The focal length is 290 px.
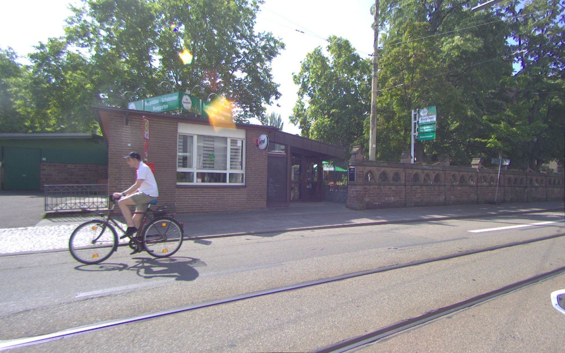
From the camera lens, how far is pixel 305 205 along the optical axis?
43.5ft

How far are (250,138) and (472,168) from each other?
49.5 feet

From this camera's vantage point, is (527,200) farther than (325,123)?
No

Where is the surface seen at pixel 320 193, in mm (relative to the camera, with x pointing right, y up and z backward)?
(1909, -749, -15678)

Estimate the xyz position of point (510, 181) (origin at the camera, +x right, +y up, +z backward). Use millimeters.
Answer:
(16664, -226, -21389)

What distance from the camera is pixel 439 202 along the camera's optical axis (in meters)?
16.9

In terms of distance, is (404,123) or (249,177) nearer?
(249,177)

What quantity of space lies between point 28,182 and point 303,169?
18450 millimetres

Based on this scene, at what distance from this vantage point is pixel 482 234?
8.36 metres

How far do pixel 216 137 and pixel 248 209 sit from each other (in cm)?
309

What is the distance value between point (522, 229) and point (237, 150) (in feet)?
33.7

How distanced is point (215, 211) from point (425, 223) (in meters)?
7.64

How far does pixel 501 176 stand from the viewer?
20397mm

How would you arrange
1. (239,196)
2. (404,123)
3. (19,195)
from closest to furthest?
(239,196), (19,195), (404,123)

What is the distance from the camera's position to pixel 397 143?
1805 centimetres

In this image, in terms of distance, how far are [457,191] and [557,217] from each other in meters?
5.24

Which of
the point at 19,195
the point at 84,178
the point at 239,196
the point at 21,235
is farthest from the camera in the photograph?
the point at 84,178

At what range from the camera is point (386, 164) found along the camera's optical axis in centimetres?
1455

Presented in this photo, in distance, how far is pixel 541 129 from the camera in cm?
2766

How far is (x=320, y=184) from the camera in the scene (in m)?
15.7

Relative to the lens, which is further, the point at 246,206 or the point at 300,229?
the point at 246,206

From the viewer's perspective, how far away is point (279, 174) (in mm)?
13134

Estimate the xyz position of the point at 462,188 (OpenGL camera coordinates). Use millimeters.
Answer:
(11103, -584, -18124)
